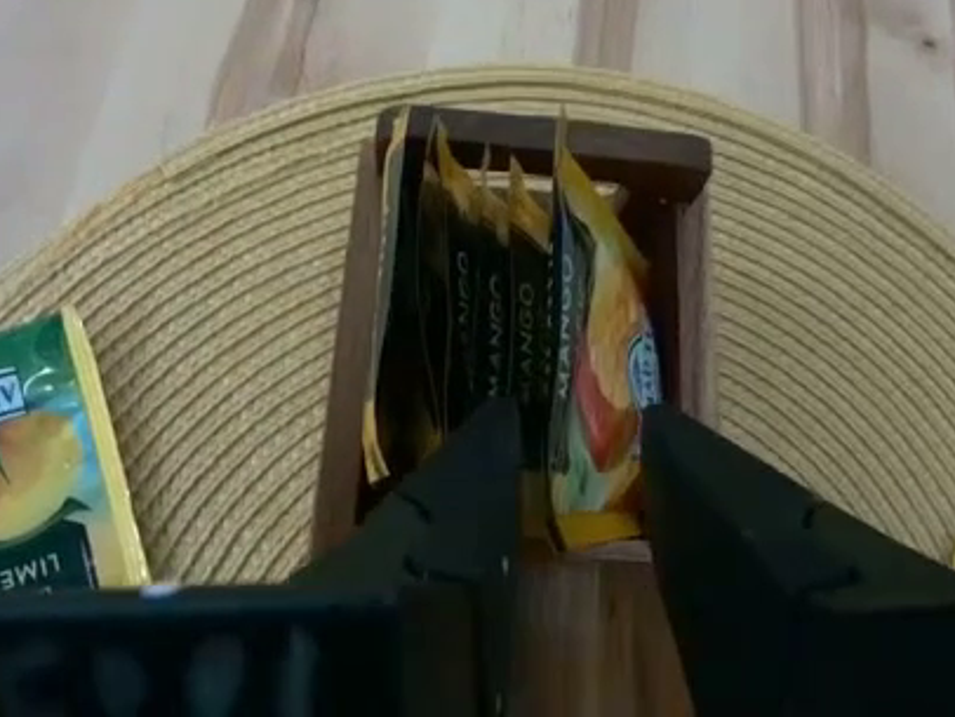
**I want to know how far the orange sachet at pixel 603,370 is from the camera. Answer in centimetres.**
13.6 cm

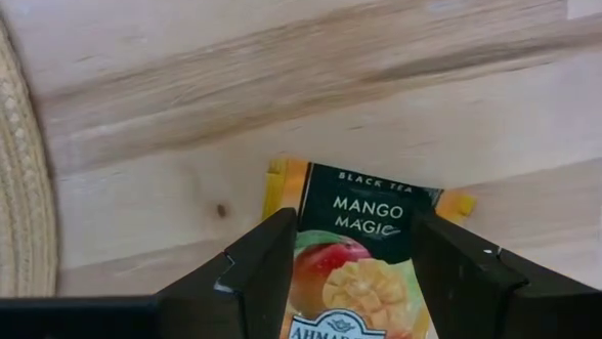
**I want to know how far the mango tea sachet at pixel 360,217 is from the camera. Answer in centimetres.**
10.2 cm

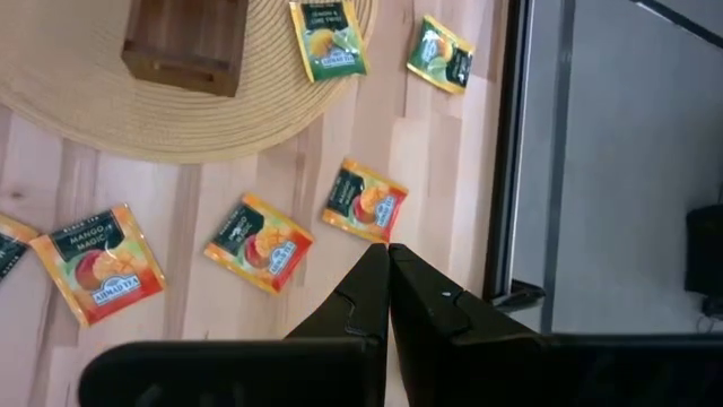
**I want to know how far the orange-red sachet at pixel 362,204 is from the camera. Answer in centimetres.**
36.8 cm

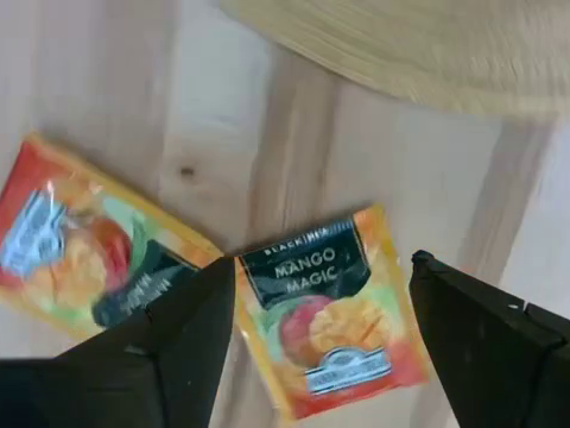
**I want to know how far the orange tea packet at pixel 329,312 is from the camera. Answer in centimetres.**
14.6 cm

